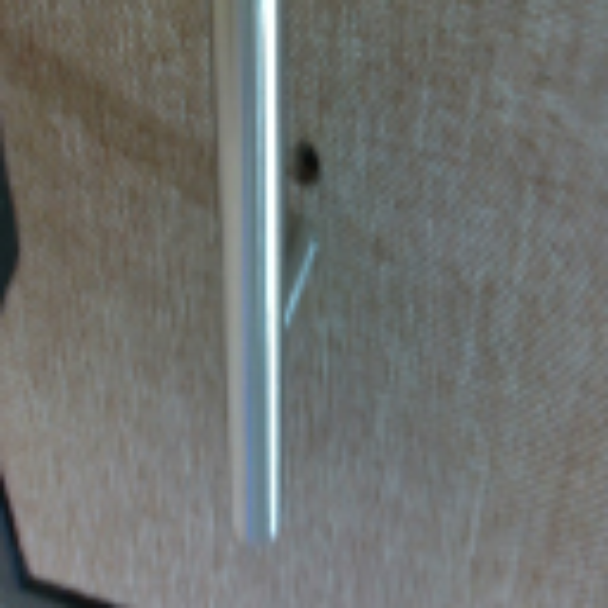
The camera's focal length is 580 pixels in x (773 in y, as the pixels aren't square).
How much farther point (92, 415) is than the dark brown drawer at (453, 311) from the camera: 0.037m.
Relative to the camera, point (472, 406) sits at a depth of 0.137m.
Between point (591, 311) and point (73, 567), the one more in the foreground is point (591, 311).
Checking point (505, 40) against point (496, 344), the one with less depth is point (505, 40).
